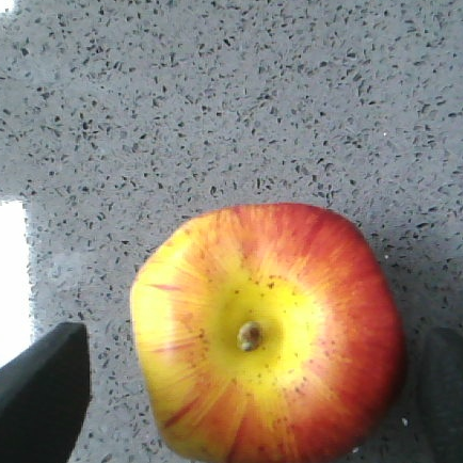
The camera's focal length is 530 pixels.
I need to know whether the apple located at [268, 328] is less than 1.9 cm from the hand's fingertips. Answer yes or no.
Yes
